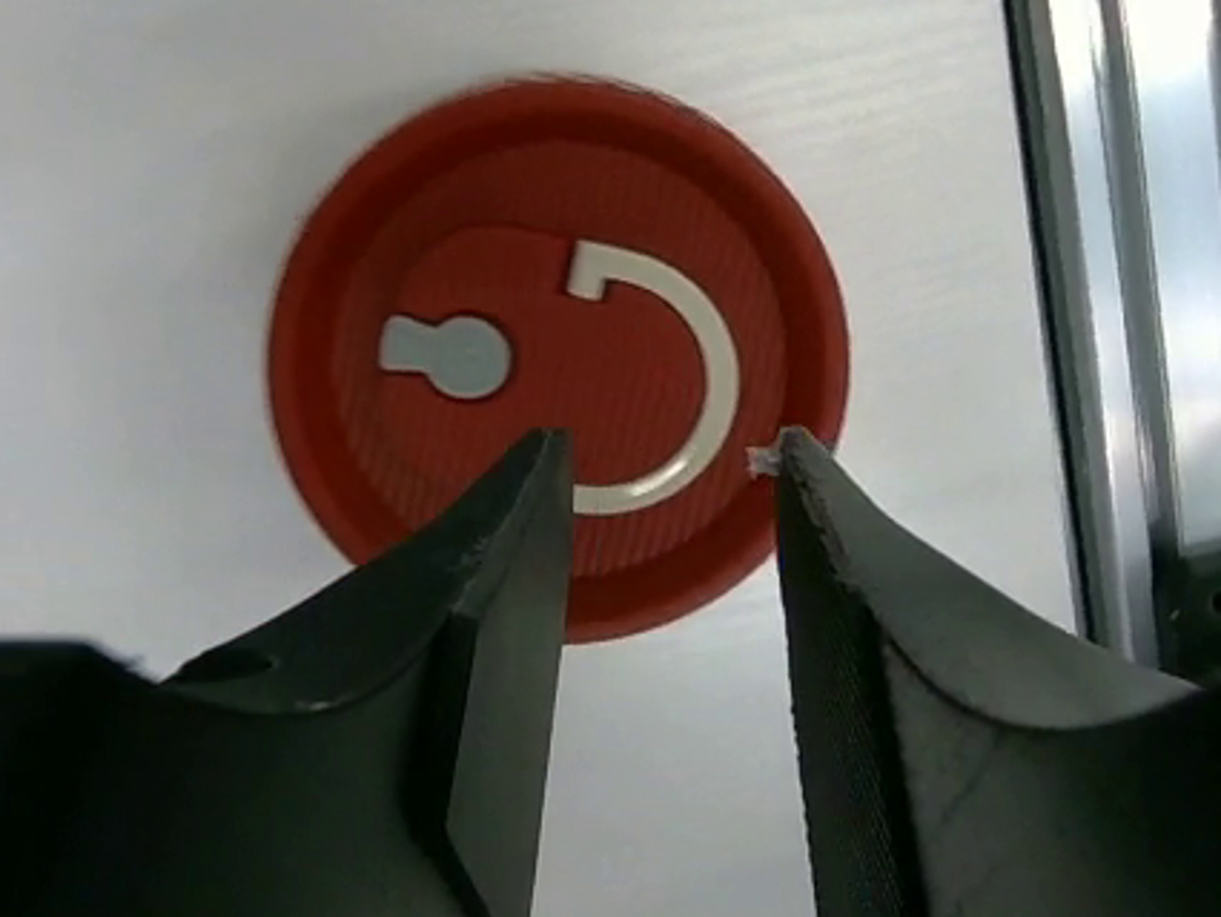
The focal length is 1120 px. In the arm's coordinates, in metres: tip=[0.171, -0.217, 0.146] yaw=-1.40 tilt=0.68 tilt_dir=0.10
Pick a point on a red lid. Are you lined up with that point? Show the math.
Red lid: pixel (557, 253)
Where the gripper would land if lowered vertically: (646, 341)
Offset right in the image ~ -0.017 m
Offset up in the image ~ 0.018 m
Image right, in the arm's axes = (cos(yaw), sin(yaw)) = (cos(-1.40), sin(-1.40)) = (0.170, -0.985)
Image up, in the arm's axes = (-sin(yaw), cos(yaw)) = (0.985, 0.170)
Move = offset right * image right + offset up * image up = -0.017 * (0.170, -0.985) + 0.018 * (0.985, 0.170) = (0.015, 0.020) m
Target = tip + move = (0.171, -0.217) + (0.015, 0.020) = (0.186, -0.197) m
Length of the move = sqrt(0.015**2 + 0.020**2) = 0.025 m
Lined up (within 0.02 m)? 0.025 >= 0.02, so no
